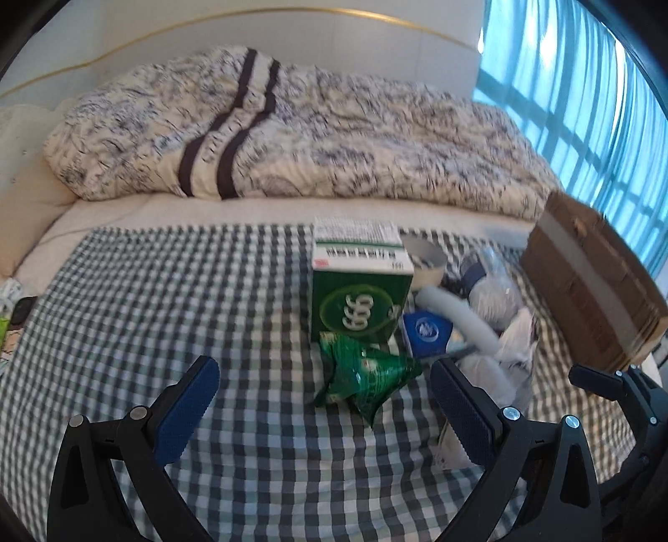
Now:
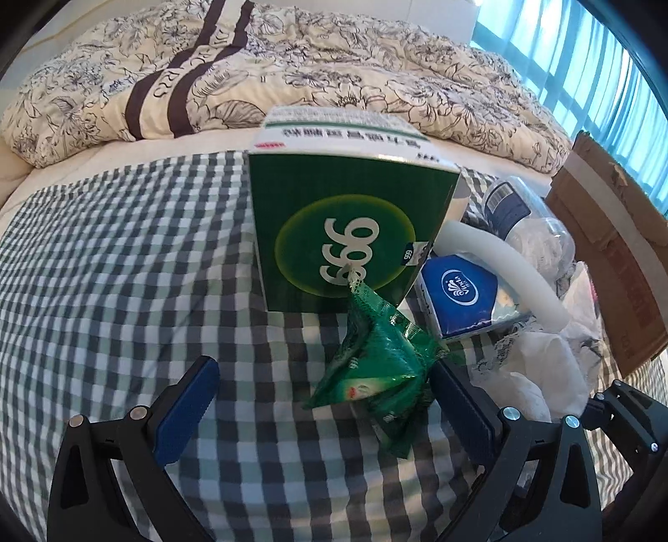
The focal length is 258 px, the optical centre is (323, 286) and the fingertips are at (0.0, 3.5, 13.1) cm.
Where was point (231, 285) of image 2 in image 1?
[287, 326]
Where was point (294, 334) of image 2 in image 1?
[326, 355]
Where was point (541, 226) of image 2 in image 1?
[494, 285]
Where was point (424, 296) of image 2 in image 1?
[405, 334]
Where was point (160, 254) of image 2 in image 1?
[234, 302]
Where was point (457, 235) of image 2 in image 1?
[428, 297]
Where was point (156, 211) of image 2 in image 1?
[223, 269]
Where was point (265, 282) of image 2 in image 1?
[312, 326]
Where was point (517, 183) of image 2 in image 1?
[485, 252]
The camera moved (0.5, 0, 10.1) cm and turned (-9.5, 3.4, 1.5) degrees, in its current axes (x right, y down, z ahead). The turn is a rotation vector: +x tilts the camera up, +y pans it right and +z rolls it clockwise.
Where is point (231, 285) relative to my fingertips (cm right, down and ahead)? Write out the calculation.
In image 1: (287, 326)
Lens distortion: too large to triangulate
Depth by eye: about 14.4 cm
Right of the camera: about -5.4 cm
Down from the camera: about 0.0 cm
Offset = (right, down, depth) - fingertips = (-5.4, 0.0, 14.4) - (0.0, 3.5, 13.1) = (-5.4, -3.5, 1.3) cm
Is that point where the fingertips would close? no
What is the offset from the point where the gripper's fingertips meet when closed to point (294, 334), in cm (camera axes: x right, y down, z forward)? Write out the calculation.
In image 1: (326, 355)
Lens distortion: too large to triangulate
Depth by eye: about 13.2 cm
Right of the camera = (x - centre x) * depth / focal length = (294 - 323) * 13.2 / 258 = -1.5 cm
Down from the camera = (y - centre y) * depth / focal length = (334 - 286) * 13.2 / 258 = 2.5 cm
Offset = (right, down, depth) - fingertips = (-1.5, 2.5, 13.2) - (0.0, 3.5, 13.1) = (-1.5, -1.0, 0.1) cm
Is that point where the fingertips would close? yes
